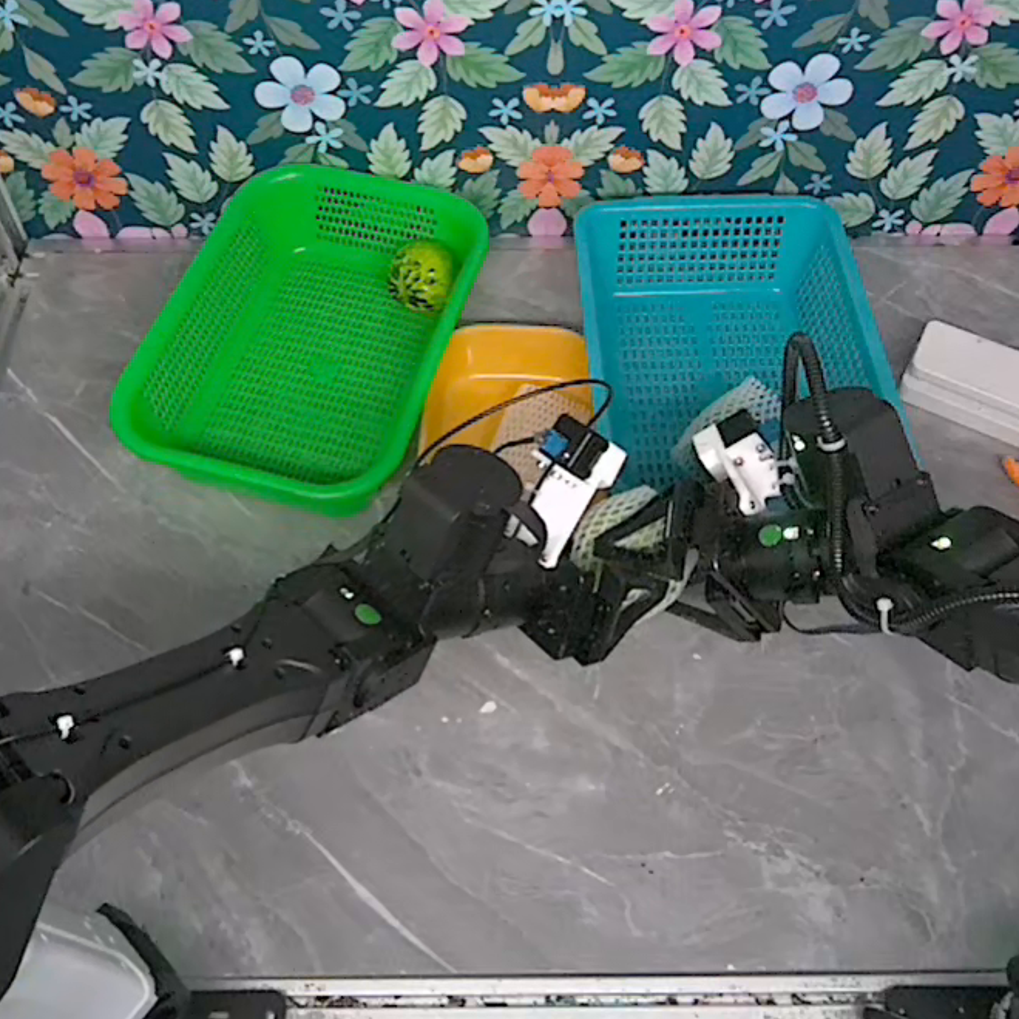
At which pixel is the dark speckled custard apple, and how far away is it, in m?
(419, 278), 1.111 m
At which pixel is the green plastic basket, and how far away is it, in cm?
(287, 366), 111.7 cm
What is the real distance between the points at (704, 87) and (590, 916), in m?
0.749
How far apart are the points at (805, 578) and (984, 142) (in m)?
0.661
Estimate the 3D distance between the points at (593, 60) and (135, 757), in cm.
79.9
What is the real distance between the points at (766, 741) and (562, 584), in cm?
29.1
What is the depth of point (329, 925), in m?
0.812
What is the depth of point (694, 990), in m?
0.785
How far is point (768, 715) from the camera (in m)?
0.905
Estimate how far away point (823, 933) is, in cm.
80.6
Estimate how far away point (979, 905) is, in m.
0.818
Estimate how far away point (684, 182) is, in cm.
120.9
